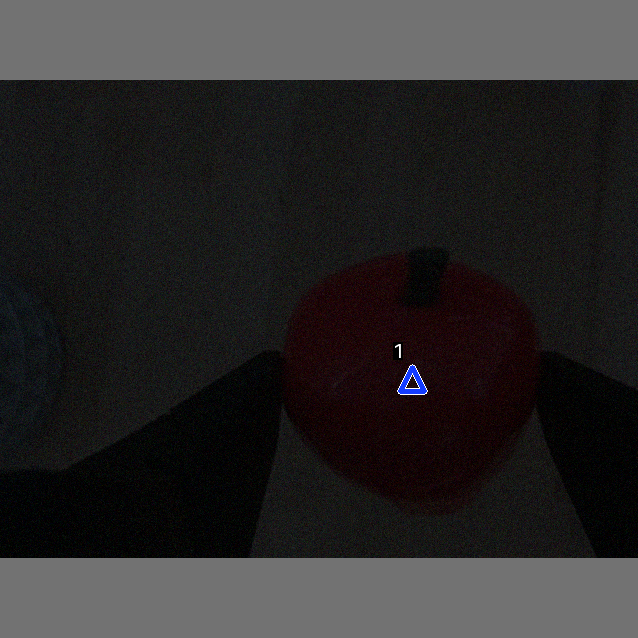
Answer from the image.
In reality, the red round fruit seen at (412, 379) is 0.051 m wide.
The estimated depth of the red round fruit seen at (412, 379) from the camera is 0.086 m.
